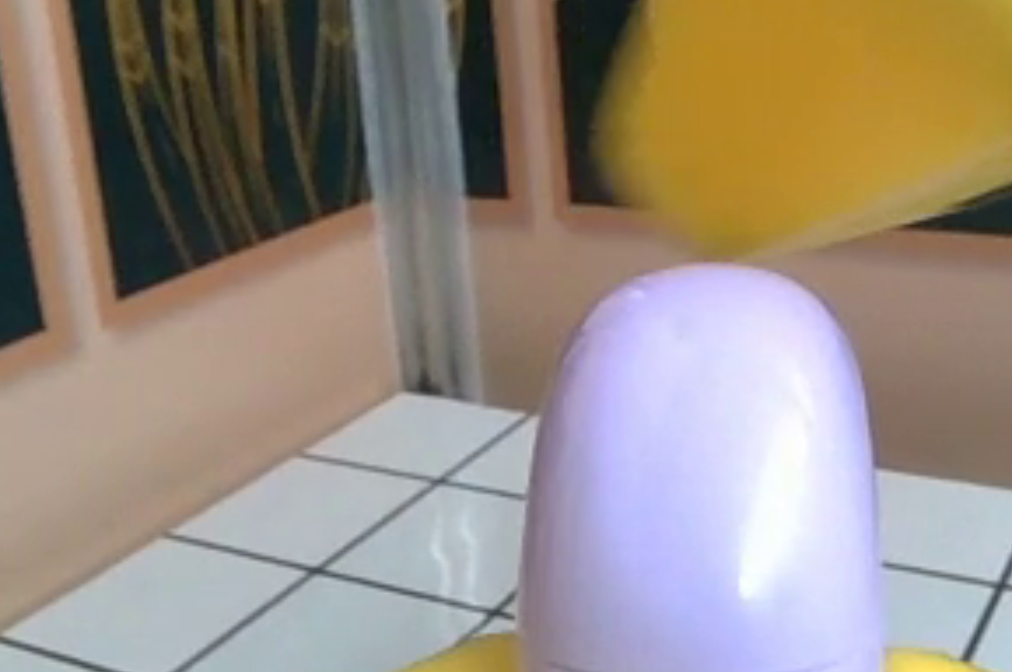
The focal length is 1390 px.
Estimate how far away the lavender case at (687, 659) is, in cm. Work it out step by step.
Actual size ≈ 1.9 cm
Opposite edges: (520, 659), (884, 659)
Size in pixels = 884 − 520 = 364 px
Distance from the camera = focal length × actual size ÷ size in pixels = 1390 × 1.9 ÷ 364 = 7.3 cm
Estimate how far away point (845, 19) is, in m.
0.093
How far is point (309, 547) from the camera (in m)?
0.675
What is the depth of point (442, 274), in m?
0.901
